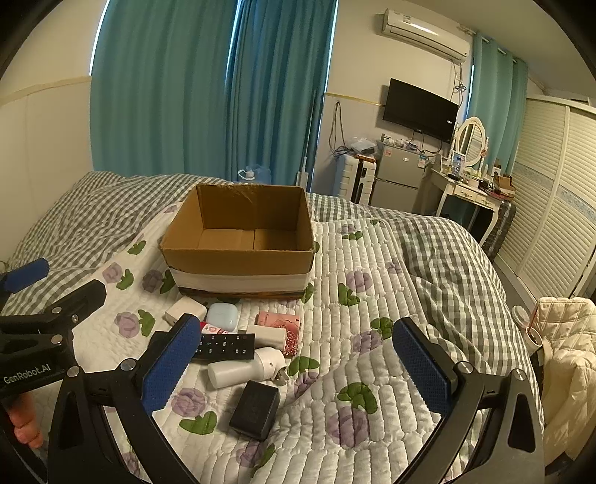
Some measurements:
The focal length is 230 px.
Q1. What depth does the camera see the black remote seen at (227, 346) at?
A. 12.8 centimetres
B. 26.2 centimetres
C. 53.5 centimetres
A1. B. 26.2 centimetres

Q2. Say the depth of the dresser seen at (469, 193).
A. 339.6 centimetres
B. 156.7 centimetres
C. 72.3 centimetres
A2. B. 156.7 centimetres

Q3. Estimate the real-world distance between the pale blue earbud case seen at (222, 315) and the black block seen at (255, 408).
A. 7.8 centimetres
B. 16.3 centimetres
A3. B. 16.3 centimetres

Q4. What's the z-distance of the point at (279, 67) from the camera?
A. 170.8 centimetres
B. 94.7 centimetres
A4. A. 170.8 centimetres

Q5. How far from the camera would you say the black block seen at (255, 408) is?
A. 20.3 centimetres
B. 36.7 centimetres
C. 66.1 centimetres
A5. A. 20.3 centimetres

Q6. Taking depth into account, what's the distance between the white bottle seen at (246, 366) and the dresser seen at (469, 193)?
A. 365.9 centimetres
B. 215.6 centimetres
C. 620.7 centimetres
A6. B. 215.6 centimetres

